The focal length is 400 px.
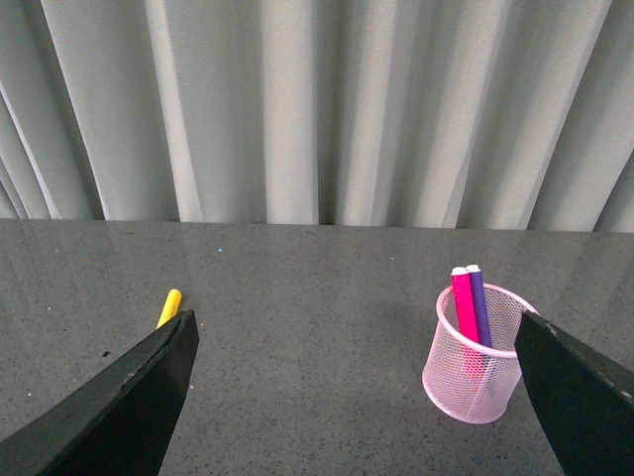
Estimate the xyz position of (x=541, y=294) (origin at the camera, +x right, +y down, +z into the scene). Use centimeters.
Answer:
(30.2, 6.8, 52.9)

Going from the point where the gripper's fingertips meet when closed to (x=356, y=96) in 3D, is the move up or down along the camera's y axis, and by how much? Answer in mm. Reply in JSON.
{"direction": "up", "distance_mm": 232}

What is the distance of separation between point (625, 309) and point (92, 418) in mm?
628

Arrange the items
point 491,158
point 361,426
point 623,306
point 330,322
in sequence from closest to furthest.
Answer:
point 361,426 → point 330,322 → point 623,306 → point 491,158

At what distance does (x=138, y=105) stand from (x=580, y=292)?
0.68 m

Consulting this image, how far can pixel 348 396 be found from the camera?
0.38 metres

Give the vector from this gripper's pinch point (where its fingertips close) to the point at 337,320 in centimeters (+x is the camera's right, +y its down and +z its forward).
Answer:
(1.5, 6.9, 36.4)

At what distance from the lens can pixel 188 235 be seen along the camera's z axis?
24.47 inches

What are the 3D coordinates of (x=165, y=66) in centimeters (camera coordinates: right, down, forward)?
(-19.8, -23.2, 51.5)

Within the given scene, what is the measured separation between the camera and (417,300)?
0.50 m

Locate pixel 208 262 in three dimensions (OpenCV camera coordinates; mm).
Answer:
(-153, 26, 559)

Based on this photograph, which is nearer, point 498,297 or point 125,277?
point 498,297

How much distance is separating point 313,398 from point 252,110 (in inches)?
16.53

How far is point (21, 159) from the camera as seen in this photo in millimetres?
583

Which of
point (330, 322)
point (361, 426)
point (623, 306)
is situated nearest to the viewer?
point (361, 426)

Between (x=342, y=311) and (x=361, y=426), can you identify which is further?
(x=342, y=311)

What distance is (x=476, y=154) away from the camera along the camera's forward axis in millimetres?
623

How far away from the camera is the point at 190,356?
0.10 metres

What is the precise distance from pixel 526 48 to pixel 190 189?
530 millimetres

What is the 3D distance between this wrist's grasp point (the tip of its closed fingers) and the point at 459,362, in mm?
263

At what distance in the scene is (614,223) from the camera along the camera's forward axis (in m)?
0.70

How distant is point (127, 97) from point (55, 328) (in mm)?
329

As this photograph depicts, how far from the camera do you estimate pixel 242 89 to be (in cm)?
57.3

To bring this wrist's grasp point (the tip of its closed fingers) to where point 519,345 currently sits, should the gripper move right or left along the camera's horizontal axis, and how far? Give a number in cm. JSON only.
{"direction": "right", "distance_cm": 4.2}

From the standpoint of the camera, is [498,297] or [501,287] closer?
[498,297]

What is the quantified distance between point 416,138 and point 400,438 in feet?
1.48

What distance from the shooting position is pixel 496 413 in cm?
35.9
